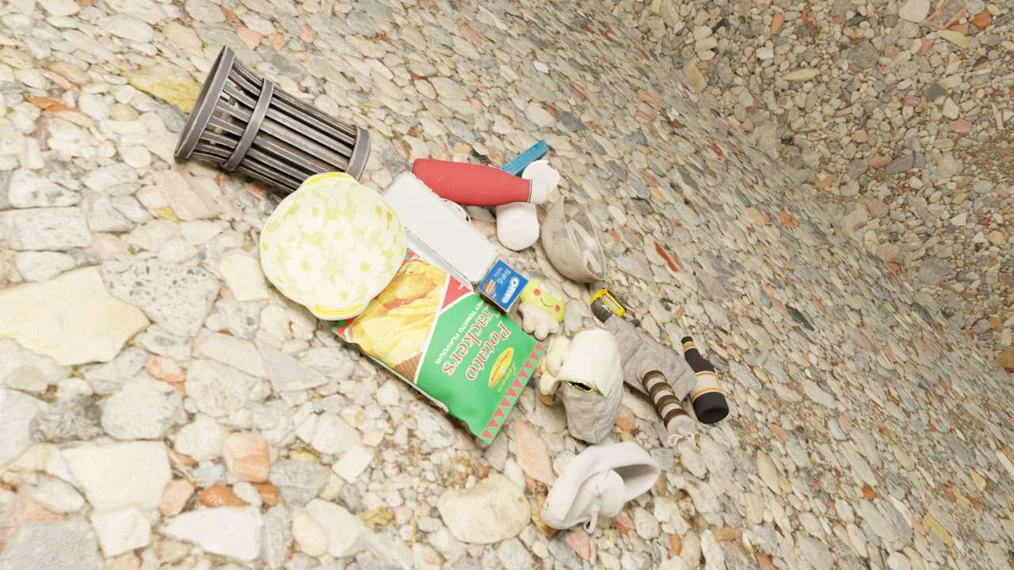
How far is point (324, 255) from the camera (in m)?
0.948
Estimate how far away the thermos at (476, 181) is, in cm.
126.3
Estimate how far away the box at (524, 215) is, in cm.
132.5
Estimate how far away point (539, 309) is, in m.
1.204
